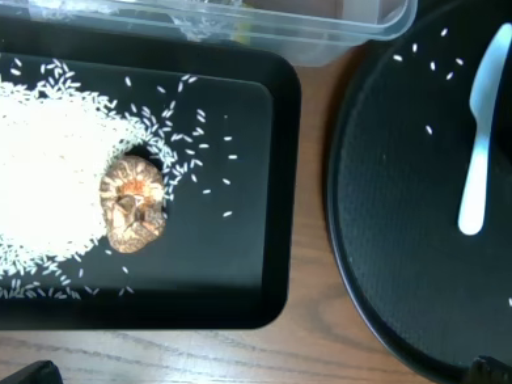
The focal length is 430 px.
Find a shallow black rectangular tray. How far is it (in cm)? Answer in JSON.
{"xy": [212, 275], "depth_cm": 32.3}
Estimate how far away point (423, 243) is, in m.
0.36
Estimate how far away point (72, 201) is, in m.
0.29
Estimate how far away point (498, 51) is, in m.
0.35
